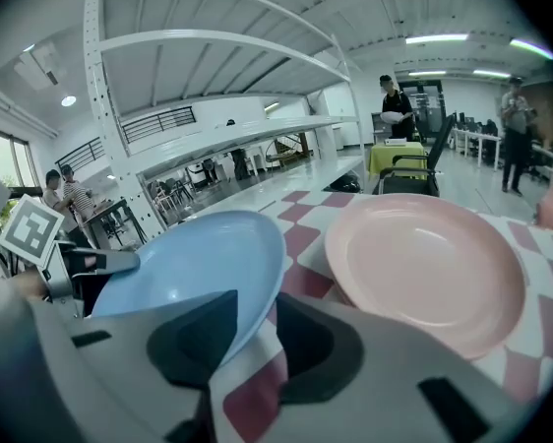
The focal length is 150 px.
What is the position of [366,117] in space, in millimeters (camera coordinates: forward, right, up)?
(3727, 2833, 3130)

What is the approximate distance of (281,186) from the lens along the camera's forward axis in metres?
1.036

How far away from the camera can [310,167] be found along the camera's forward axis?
144.1 cm

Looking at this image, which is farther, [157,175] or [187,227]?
[157,175]

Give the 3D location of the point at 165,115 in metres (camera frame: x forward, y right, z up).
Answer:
(4.013, -4.106, 4.133)

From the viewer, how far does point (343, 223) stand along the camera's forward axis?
0.217 m

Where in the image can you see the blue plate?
(208, 261)

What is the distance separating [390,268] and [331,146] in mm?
2052

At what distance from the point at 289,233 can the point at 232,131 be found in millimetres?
401

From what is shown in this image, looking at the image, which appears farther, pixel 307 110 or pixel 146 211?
pixel 307 110

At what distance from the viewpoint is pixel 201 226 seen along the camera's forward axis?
224 mm

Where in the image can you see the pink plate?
(424,265)

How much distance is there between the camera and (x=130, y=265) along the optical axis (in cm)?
14.4

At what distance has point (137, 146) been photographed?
3665 mm

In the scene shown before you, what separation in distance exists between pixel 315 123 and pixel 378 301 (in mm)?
922

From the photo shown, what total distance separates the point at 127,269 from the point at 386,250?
1.187 feet

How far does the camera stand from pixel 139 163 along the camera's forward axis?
271mm

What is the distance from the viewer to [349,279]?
0.139m

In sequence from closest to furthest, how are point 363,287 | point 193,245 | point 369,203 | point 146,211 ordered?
point 363,287 → point 193,245 → point 369,203 → point 146,211
